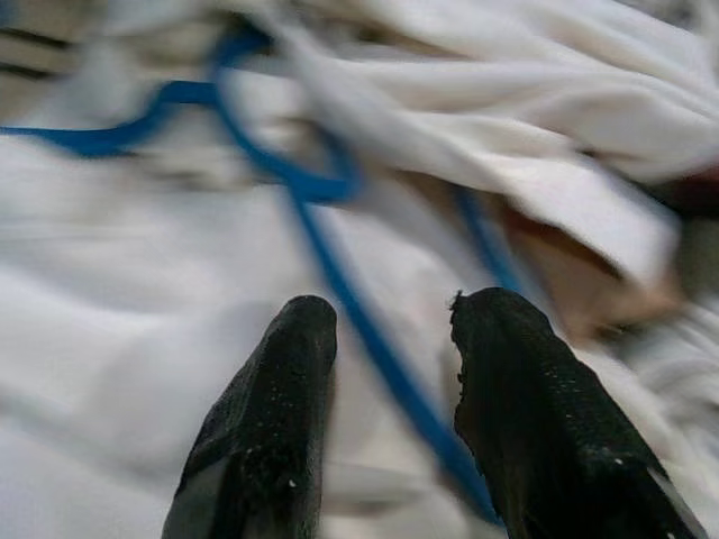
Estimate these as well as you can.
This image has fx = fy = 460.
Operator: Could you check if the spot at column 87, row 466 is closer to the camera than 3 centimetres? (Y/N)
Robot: N
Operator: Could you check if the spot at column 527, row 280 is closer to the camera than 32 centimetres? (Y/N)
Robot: Y
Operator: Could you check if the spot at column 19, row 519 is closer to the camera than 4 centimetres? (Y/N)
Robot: N
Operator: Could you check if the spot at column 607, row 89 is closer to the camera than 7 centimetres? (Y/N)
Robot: N
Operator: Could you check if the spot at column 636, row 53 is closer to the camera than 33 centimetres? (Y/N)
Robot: Y
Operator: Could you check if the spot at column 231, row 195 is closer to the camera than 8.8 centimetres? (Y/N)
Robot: N
